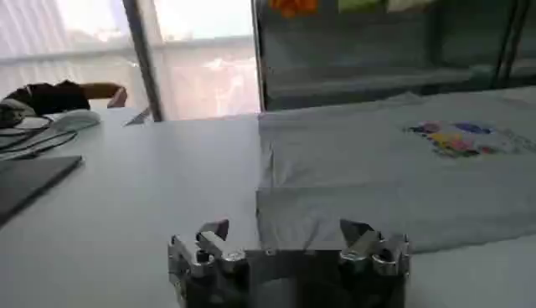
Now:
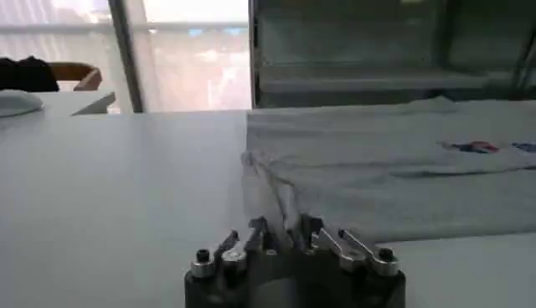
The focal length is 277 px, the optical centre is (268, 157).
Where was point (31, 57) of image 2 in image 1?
[66, 81]
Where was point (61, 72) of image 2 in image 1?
[91, 92]
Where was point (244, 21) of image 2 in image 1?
[250, 35]
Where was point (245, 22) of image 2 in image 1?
[251, 35]
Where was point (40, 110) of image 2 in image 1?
[99, 123]
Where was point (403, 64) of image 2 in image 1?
[397, 64]
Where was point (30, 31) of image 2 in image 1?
[63, 58]
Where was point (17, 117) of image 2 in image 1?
[83, 130]
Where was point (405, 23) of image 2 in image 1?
[397, 26]
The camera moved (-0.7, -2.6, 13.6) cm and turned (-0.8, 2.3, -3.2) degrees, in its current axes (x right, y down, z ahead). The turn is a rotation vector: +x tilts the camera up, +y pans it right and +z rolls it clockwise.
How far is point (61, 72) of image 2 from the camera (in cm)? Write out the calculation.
Match in image 1: (91, 92)
Lens distortion: small
Corrected for the turn = (91, 92) rotated by (0.8, -2.3, 3.2) degrees = (78, 76)
Parallax in x = 78 − 61 = 17 px
Pixels from centre = 78 − 268 = -190 px
Depth = (focal length × move right − pixels from centre × move ahead) / parallax = (277 × (-0.7) − (-190) × 13.6) / 17 = (-193.9 − (-2584)) / 17 = 2390.1 / 17 = 140.6 cm
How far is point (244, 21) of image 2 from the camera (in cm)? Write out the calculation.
Match in image 1: (250, 35)
Lens distortion: small
Corrected for the turn = (250, 35) rotated by (0.8, -2.3, 3.2) degrees = (246, 29)
Parallax in y = 29 − 21 = 8 px, too small to triangulate
Estimated depth ≈ 143.3 cm
